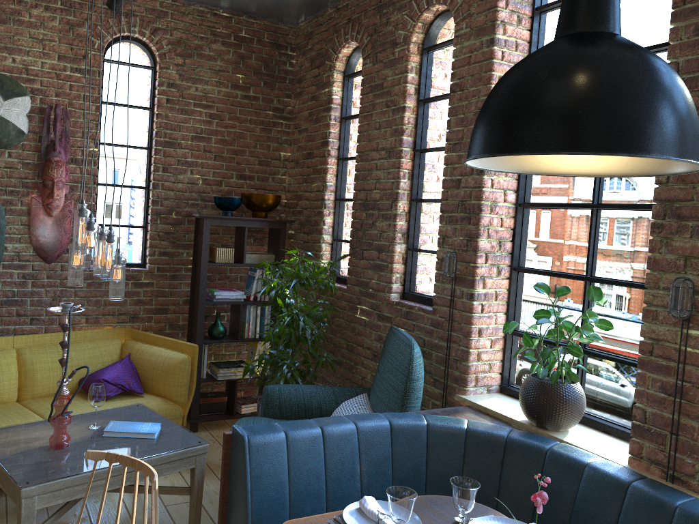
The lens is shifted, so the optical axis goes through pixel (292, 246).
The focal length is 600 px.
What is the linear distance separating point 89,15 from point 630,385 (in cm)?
412

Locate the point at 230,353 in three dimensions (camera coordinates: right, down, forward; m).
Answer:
(-0.52, 0.90, 5.06)

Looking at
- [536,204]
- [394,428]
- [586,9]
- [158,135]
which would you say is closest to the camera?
[586,9]

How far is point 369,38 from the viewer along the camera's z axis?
4.08 m

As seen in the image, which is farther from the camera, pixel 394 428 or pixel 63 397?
pixel 63 397

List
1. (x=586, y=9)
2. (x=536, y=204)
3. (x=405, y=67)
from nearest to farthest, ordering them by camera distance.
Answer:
(x=586, y=9) < (x=536, y=204) < (x=405, y=67)

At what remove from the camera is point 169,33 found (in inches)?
183

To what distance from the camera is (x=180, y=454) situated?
300 centimetres

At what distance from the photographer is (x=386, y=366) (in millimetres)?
3303

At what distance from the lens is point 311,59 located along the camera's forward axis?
15.9ft

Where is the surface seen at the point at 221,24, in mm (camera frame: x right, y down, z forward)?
(-573, -1784, 4825)

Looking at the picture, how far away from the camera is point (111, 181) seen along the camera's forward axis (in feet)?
15.3

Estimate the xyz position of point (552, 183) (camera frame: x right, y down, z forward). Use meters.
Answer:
(1.32, -0.32, 3.06)

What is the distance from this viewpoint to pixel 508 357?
3.25 metres

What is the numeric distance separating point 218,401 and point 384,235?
1.96m

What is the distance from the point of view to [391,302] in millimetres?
3757

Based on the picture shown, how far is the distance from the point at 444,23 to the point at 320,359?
2199 millimetres

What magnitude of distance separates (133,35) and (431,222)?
2664 millimetres

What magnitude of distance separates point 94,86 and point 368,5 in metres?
2.06

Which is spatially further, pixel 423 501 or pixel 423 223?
pixel 423 223

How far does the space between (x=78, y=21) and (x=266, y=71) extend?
1506 mm

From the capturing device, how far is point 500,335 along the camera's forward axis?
3.23 metres

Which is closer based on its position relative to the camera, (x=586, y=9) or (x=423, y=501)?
(x=586, y=9)
